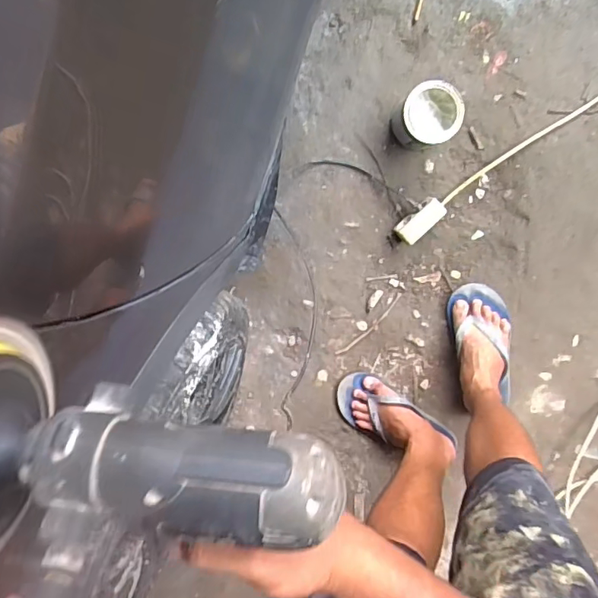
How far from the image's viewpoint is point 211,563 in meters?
0.316

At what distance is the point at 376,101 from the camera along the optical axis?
105.7 cm

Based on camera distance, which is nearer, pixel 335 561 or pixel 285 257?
pixel 335 561

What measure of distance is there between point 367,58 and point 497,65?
10.21 inches

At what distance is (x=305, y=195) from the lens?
1.090 m

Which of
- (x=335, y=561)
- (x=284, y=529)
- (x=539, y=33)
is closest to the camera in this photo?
(x=284, y=529)

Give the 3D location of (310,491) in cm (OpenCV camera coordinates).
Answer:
(0.6, 10.0, 27.2)

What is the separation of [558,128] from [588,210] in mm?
178

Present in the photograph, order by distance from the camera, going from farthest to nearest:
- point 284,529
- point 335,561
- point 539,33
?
1. point 539,33
2. point 335,561
3. point 284,529

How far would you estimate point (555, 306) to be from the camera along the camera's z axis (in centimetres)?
109.5

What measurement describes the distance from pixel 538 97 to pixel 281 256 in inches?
23.96

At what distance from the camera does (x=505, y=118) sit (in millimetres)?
1038

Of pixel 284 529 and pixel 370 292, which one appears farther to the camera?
pixel 370 292

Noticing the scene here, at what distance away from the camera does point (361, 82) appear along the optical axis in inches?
41.69

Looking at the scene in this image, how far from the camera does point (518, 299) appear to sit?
1.105 meters

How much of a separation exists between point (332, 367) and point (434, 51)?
2.264 ft

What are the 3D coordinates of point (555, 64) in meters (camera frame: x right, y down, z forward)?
(0.508, -0.464, 1.033)

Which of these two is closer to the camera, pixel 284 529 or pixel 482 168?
pixel 284 529

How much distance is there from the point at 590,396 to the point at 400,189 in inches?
23.17

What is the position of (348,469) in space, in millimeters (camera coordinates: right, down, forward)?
(112, 390, 1194)

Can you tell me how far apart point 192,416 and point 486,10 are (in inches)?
37.20

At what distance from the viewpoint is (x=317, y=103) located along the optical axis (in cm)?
107.6

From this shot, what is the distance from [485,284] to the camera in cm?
110.2
